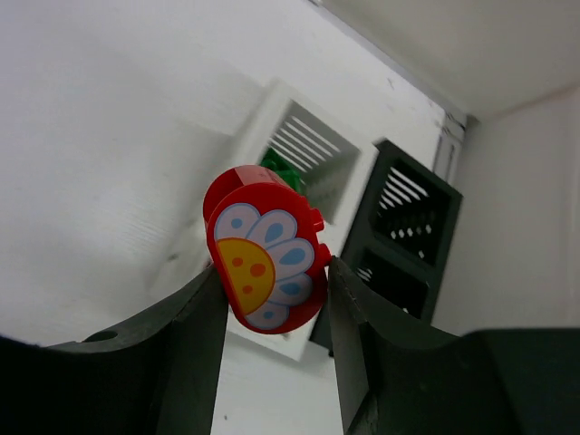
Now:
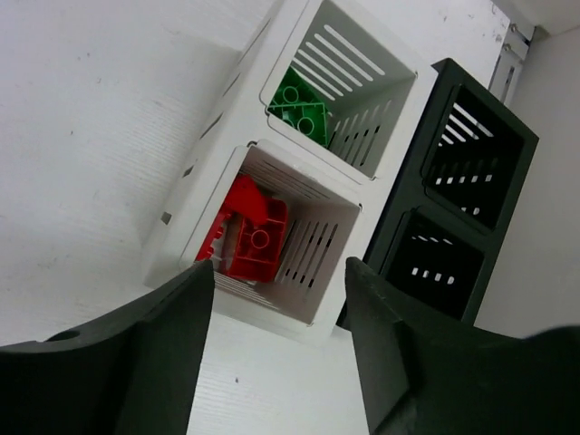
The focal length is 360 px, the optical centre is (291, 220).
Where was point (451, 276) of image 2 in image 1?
[405, 308]
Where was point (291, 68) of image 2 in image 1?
[270, 147]
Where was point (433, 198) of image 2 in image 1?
[381, 239]
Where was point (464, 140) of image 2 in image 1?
[410, 200]
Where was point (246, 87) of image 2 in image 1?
[236, 159]
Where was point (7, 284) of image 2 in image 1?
[31, 320]
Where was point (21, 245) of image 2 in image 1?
[46, 287]
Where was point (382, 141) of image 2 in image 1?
[339, 198]
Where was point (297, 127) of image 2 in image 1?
hidden
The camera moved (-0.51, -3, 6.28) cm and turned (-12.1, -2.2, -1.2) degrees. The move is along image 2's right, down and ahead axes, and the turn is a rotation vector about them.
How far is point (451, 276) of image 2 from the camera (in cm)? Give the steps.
Match in image 1: (405, 308)
Lens distortion: small
Corrected for the turn = (405, 308) rotated by (12.1, 2.2, 1.2) degrees = (416, 233)
Parallax in y = 233 − 276 = -43 px
Pixels from centre = 233 − 220 = 13 px
Depth = (focal length × move down − pixels from centre × move ahead) / parallax = (360 × (-3) − 13 × 6.28) / (-43) = (-1080 − 81.64) / (-43) = -1161.64 / (-43) = 27.0 cm
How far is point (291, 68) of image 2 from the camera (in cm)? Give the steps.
Match in image 1: (270, 147)
Lens distortion: small
Corrected for the turn = (270, 147) rotated by (12.1, 2.2, 1.2) degrees = (285, 63)
Parallax in x = 285 − 291 = -6 px, too small to triangulate
Estimated depth ≈ 27.3 cm
